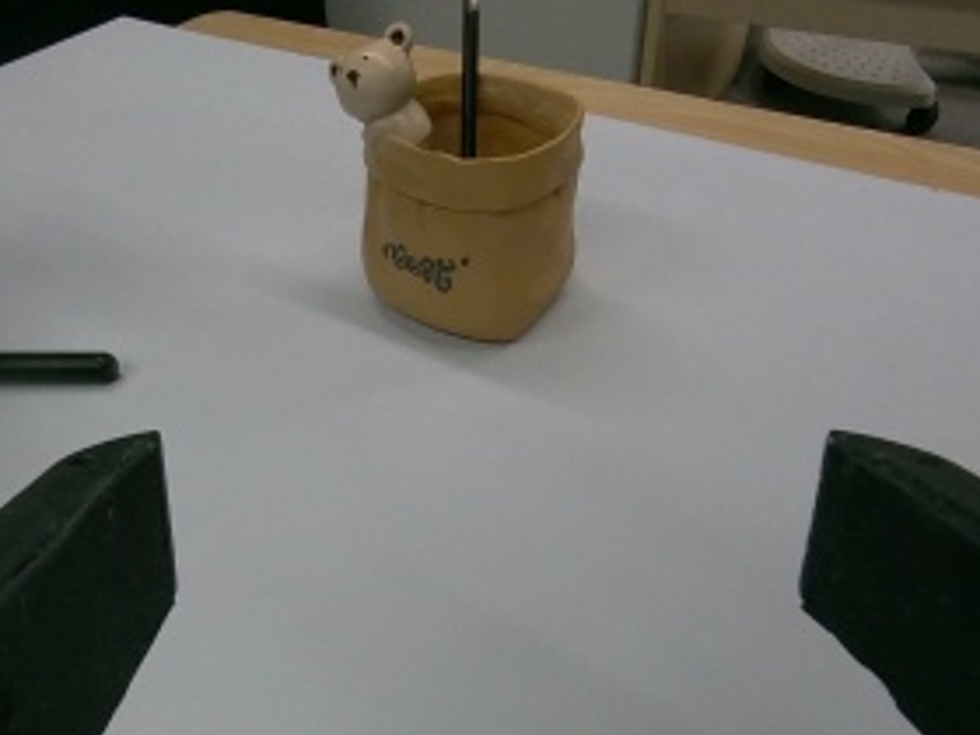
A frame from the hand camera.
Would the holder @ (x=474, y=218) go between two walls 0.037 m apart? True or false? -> false
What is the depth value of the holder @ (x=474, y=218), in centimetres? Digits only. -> 26
